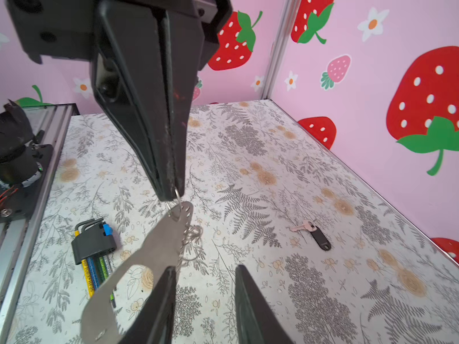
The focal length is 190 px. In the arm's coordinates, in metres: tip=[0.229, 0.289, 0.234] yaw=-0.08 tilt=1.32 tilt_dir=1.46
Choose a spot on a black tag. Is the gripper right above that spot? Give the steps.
Black tag: at (318, 235)
Where the gripper would land: below the image
Error right in the image ≈ 0.244 m
Error up in the image ≈ 0.158 m
Image right, in the arm's axes = (cos(yaw), sin(yaw)) = (cos(-0.08), sin(-0.08)) = (0.997, -0.080)
Image up, in the arm's axes = (-sin(yaw), cos(yaw)) = (0.080, 0.997)
Move = error right × image right + error up × image up = 0.244 × (0.997, -0.080) + 0.158 × (0.080, 0.997) = (0.256, 0.138) m
New position = tip + move = (0.229, 0.289) + (0.256, 0.138) = (0.485, 0.427) m
Distance to move = √(0.256² + 0.138²) = 0.291 m
Lined up (within 0.02 m)? 0.291 ≥ 0.02, so no
